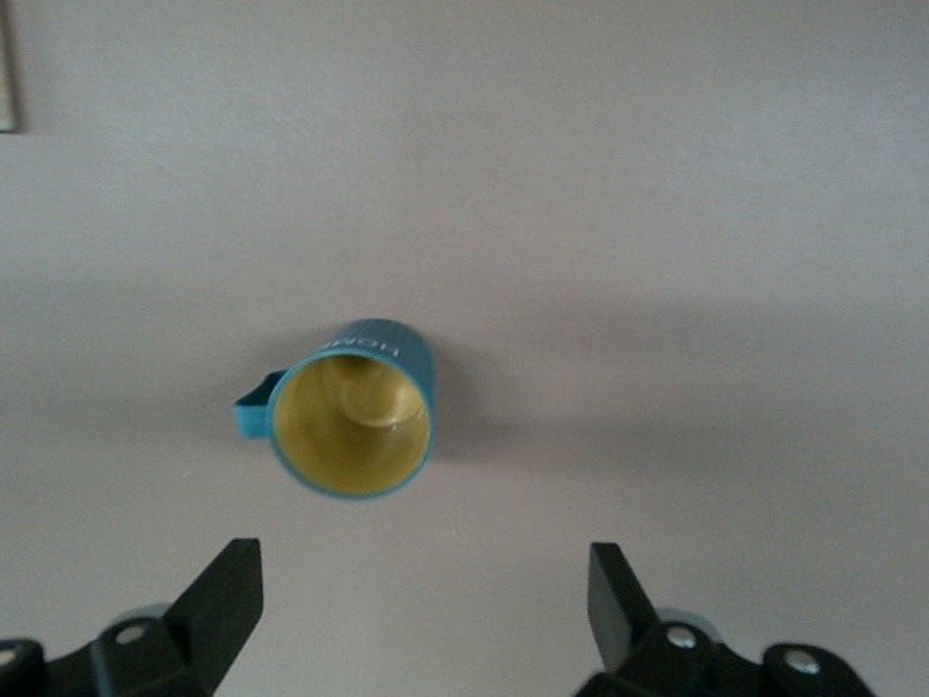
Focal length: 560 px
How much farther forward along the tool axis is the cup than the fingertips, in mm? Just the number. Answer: 209
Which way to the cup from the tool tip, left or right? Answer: left
